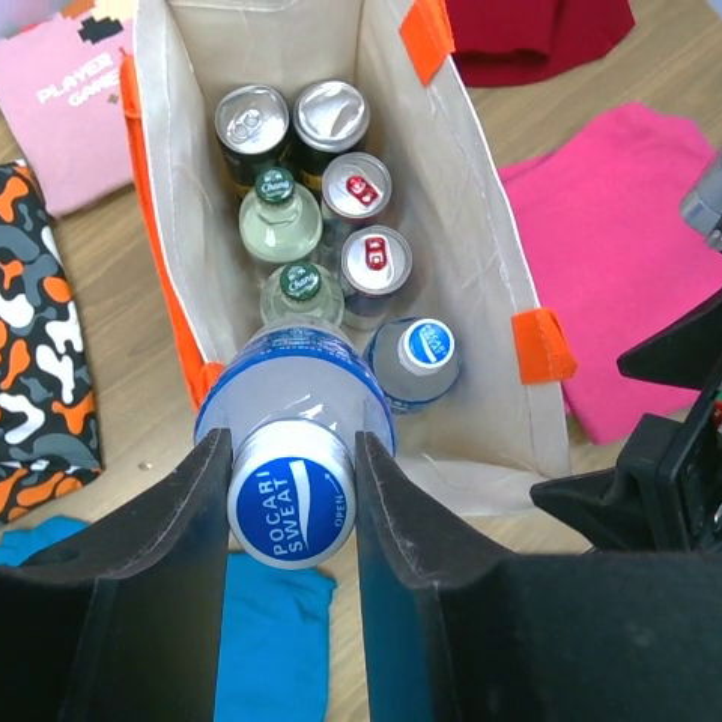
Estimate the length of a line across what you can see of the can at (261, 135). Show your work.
Physical size ≈ 5.0 cm
Opposite edges: (221, 148), (287, 128)
Size in pixels = √((287 − 221)² + (148 − 128)²) = 69 px
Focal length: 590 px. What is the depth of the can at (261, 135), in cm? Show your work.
Distance from the camera = focal length × physical size ÷ size in pixels = 590 × 5.0 ÷ 69 = 42.8 cm
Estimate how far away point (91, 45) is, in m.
0.573
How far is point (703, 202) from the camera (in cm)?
16.3
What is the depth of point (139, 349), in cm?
55.1
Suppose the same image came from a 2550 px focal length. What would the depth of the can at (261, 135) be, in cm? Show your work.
Distance from the camera = focal length × physical size ÷ size in pixels = 2550 × 5.0 ÷ 69 = 184.8 cm
